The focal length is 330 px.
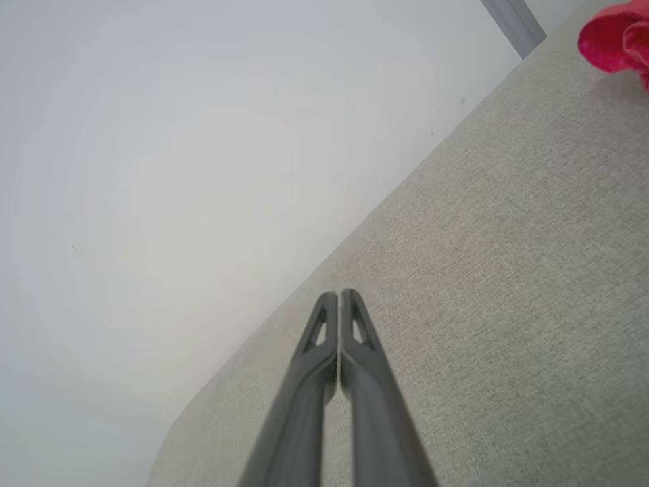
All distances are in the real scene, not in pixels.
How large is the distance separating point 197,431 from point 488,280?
1.567 ft

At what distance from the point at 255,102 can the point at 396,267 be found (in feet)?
1.053

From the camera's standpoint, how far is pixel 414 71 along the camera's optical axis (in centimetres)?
48.1

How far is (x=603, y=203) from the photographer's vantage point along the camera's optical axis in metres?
0.180

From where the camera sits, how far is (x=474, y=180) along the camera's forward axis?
0.926ft

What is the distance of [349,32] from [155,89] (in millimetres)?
275

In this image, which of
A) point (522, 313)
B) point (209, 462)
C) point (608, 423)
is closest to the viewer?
point (608, 423)

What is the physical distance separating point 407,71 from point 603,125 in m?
0.327

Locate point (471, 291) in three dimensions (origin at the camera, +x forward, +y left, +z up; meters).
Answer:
(0.220, -0.098, -0.032)

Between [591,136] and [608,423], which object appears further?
[591,136]

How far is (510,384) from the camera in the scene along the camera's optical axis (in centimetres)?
17.1

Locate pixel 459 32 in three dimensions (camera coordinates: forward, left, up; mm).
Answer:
(477, -198, 310)

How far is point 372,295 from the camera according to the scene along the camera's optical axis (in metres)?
0.305

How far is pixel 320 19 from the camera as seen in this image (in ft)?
1.452

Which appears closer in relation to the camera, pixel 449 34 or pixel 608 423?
pixel 608 423

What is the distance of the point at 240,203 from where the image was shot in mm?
525

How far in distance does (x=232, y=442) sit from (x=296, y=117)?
1.388 ft

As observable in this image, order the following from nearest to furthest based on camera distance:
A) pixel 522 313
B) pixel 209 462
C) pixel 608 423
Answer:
pixel 608 423 < pixel 522 313 < pixel 209 462

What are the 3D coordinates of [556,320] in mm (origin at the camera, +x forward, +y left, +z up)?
(169, -121, -41)

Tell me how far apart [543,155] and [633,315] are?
0.444ft

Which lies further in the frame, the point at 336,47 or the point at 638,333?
the point at 336,47

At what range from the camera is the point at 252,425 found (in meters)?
0.346

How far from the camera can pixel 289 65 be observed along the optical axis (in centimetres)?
45.7
